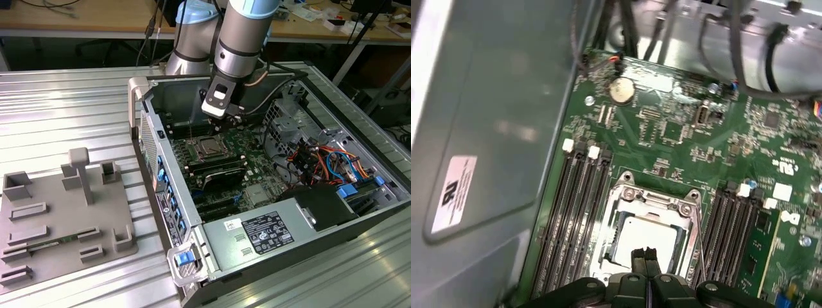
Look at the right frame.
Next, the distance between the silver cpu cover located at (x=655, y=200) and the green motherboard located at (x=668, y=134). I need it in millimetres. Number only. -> 54
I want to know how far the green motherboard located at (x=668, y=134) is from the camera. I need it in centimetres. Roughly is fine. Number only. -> 21
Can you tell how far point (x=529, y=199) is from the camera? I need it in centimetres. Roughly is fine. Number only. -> 19
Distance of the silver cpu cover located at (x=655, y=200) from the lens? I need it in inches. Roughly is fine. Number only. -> 8
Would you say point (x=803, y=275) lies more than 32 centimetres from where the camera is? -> No.
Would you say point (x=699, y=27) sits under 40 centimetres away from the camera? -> Yes.
